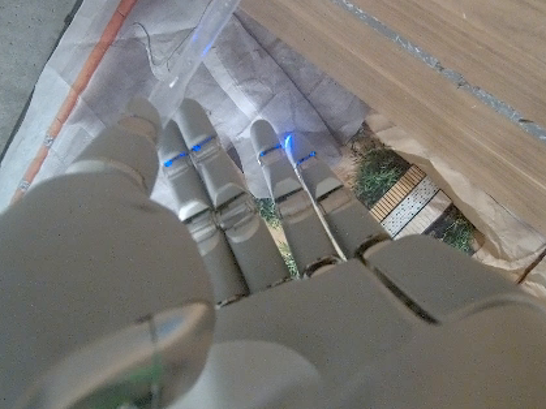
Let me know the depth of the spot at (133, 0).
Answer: ~71.9 centimetres
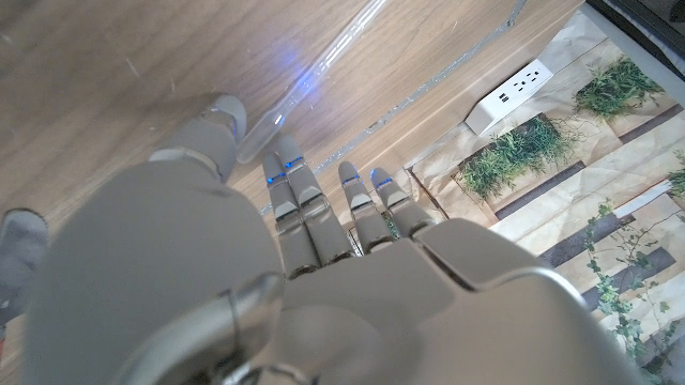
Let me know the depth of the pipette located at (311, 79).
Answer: ~15.0 centimetres
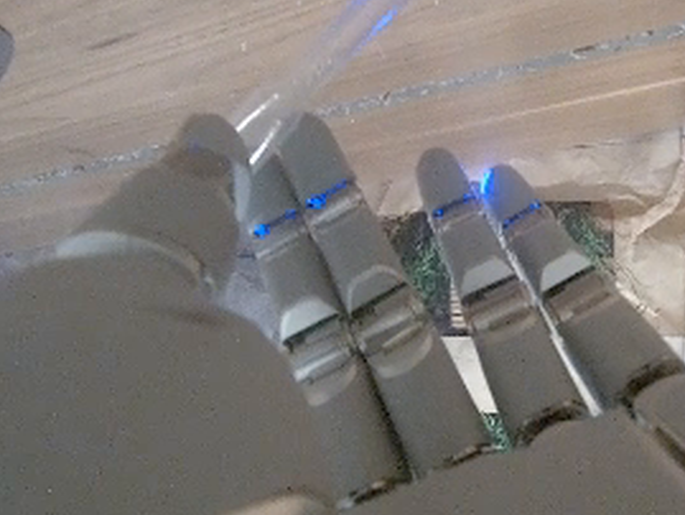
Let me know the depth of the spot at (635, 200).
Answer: ~50.5 centimetres
